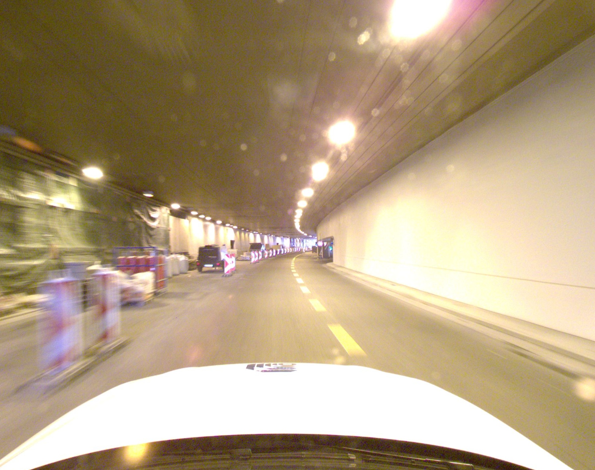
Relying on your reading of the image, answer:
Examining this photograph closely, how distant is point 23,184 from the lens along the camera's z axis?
27.2 ft

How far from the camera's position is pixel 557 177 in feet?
17.9

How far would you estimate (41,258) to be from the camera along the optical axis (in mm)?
8734

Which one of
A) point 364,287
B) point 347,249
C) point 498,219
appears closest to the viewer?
point 498,219

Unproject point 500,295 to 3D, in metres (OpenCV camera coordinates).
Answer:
(4.03, 1.22, 6.62)

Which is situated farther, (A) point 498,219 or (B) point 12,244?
(B) point 12,244

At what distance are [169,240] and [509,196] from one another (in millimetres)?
18464

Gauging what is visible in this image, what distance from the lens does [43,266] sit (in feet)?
28.6

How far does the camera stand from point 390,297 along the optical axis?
923cm

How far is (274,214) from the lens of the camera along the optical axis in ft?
92.2

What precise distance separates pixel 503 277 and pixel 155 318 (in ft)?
23.8

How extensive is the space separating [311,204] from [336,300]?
13571 millimetres

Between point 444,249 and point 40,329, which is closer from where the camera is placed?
point 40,329

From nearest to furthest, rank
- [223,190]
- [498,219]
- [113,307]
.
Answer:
1. [113,307]
2. [498,219]
3. [223,190]

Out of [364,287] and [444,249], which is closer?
[444,249]

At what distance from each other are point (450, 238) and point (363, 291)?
3.28m

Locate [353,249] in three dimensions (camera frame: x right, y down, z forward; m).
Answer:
(3.15, 0.87, 18.48)

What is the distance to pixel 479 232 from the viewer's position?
7294 mm

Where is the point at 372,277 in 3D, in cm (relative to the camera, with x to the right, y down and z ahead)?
(323, 187, 1412)

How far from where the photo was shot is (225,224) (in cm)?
3731

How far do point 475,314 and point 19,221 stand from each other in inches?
461

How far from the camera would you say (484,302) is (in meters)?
7.06

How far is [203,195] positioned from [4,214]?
9601mm
